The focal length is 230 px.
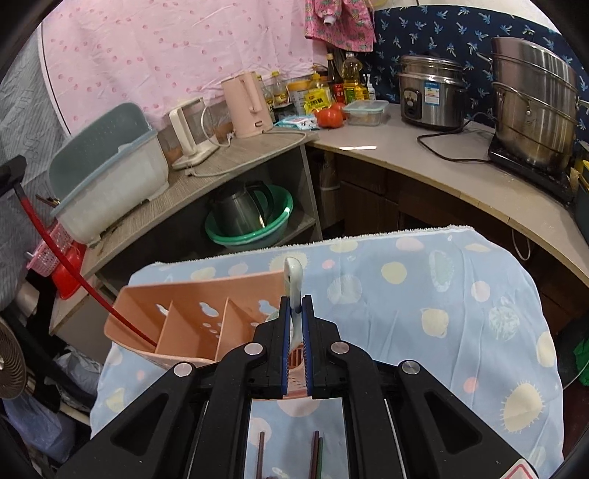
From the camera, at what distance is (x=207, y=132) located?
683 mm

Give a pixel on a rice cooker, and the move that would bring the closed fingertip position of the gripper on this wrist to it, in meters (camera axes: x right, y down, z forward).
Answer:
[430, 96], offset (0.415, -0.508, 0.372)

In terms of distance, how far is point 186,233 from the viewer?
88.6 centimetres

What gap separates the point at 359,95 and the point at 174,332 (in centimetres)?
101.8

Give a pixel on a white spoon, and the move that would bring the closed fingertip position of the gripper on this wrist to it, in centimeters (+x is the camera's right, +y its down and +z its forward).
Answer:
(294, 276), offset (-0.2, -2.3, -2.1)

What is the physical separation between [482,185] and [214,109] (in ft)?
3.025

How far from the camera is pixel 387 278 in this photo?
0.278 meters

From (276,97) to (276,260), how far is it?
82.7 cm

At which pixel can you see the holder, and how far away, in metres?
[191, 313], 0.203 metres

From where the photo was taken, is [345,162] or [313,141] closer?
[313,141]

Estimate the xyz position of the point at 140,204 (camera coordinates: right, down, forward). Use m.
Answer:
(-0.483, -0.135, 0.577)

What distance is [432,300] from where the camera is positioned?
0.237 metres

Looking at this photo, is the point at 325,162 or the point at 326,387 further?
the point at 325,162

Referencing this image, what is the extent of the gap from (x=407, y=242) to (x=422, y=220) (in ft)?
1.075

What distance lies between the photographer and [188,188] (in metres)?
0.547

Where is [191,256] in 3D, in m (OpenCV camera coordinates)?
(-0.451, 0.037, 0.915)

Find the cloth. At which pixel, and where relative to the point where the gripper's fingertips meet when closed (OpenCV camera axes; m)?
[423,295], offset (0.155, 0.022, 0.118)

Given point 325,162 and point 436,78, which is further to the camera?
point 325,162

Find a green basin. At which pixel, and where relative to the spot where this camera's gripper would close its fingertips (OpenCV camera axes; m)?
(253,238), offset (-0.140, -0.067, 0.596)

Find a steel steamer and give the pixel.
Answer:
[533, 102]

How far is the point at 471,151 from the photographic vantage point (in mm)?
461

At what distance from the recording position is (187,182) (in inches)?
23.06

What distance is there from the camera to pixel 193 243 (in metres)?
0.920
